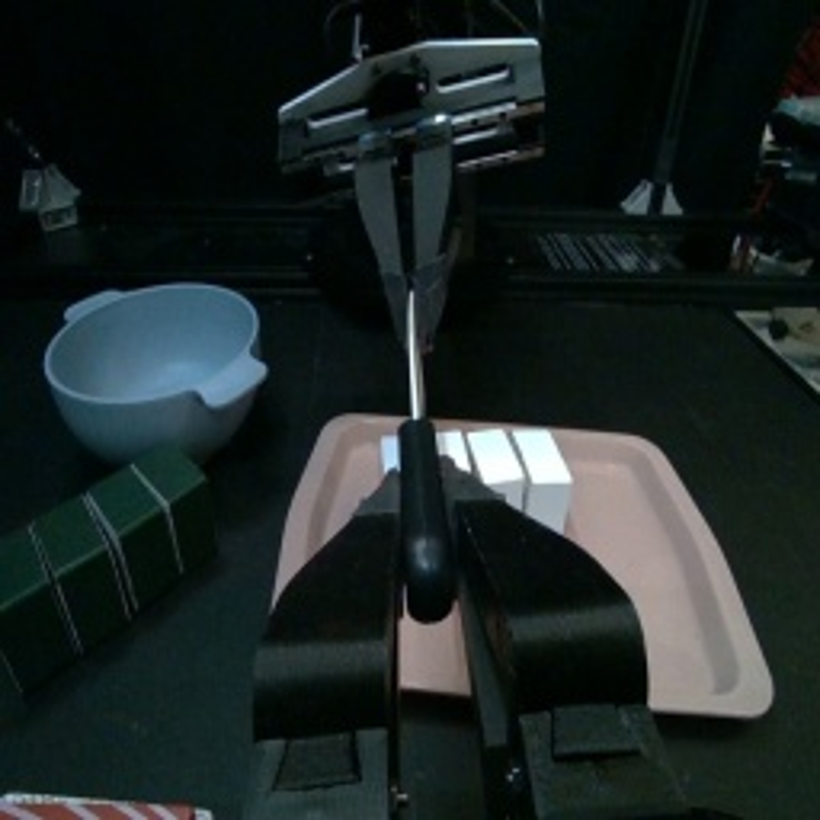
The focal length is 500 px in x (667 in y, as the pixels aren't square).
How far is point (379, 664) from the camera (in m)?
0.07
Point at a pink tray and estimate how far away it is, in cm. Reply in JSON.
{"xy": [687, 562], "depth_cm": 25.4}
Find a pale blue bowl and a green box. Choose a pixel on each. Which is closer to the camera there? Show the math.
Pale blue bowl: at (145, 357), depth ≈ 33.9 cm
Green box: at (97, 562), depth ≈ 20.4 cm
Comparison: 20.4 < 33.9
Closer: green box
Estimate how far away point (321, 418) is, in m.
0.34
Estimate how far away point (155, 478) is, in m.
0.23
